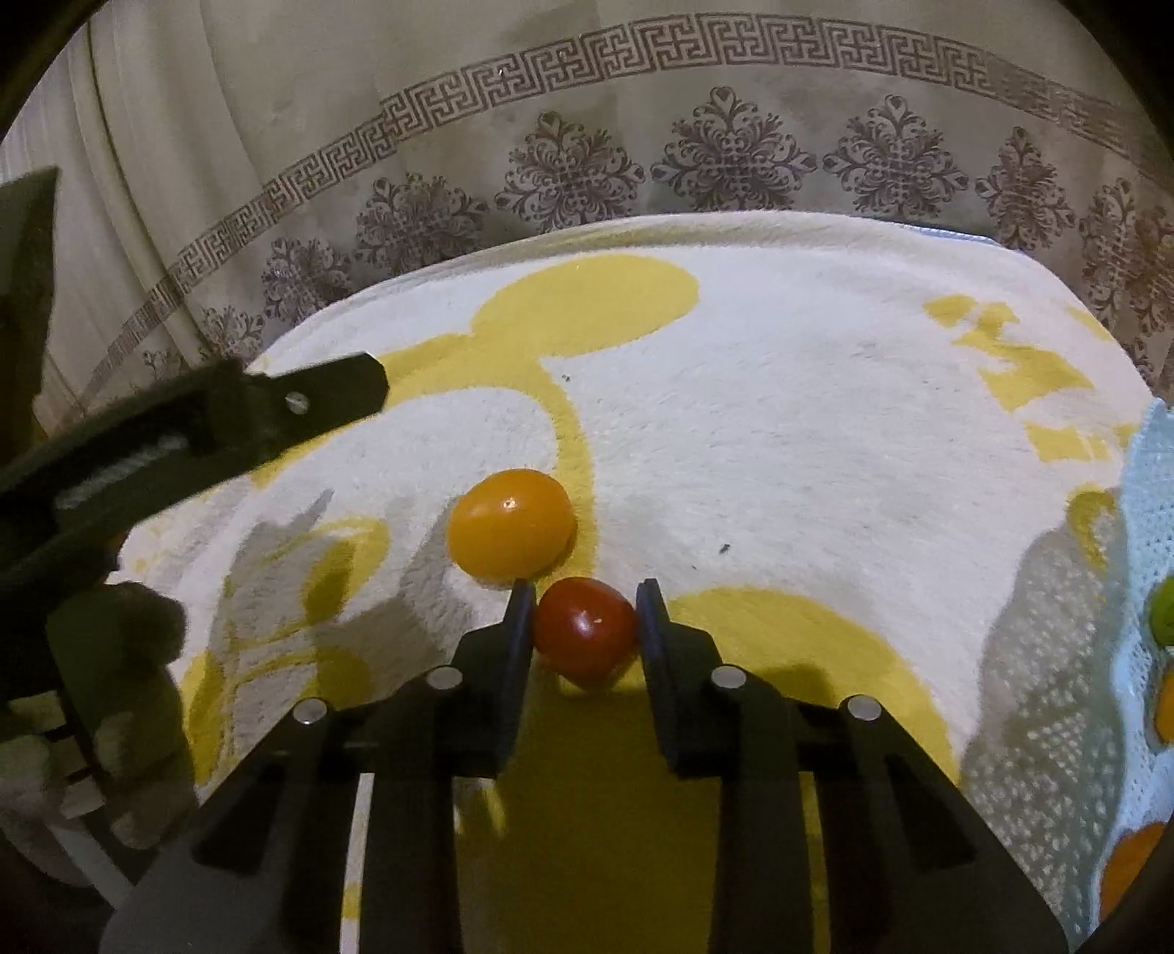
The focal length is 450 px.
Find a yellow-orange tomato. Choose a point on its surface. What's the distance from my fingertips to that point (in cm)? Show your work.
Where the fingertips would meet: at (585, 604), depth ~ 12.9 cm
Yellow-orange tomato: at (511, 522), depth ~ 13.8 cm
Forward = object depth - fingertip depth = 13.8 - 12.9 = 0.9 cm
Right of the fingertips ~ -2.3 cm
Down from the fingertips ~ -2.4 cm
Total distance = sqrt(forward**2 + right**2 + down**2) = sqrt(0.9**2 + (-2.3)**2 + (-2.4)**2) = 3.4 cm
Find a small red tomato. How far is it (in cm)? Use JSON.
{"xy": [585, 628], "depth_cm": 11.1}
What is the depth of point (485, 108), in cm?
29.1
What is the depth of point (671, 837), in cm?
8.9
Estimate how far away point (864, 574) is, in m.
0.117
